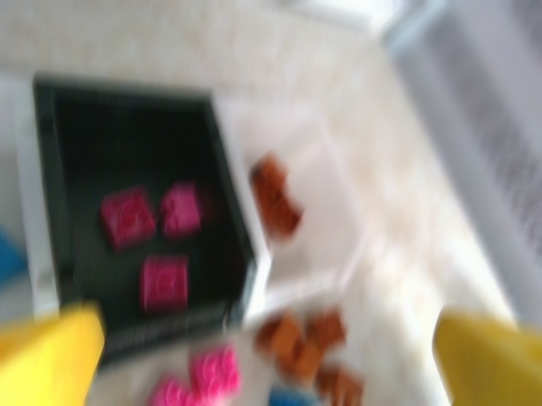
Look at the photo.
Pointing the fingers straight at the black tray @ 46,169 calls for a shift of 5 in left and 0 in up.
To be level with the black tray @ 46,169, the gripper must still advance 4 in.
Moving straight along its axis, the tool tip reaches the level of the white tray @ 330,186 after 9 in.
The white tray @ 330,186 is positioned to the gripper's right.
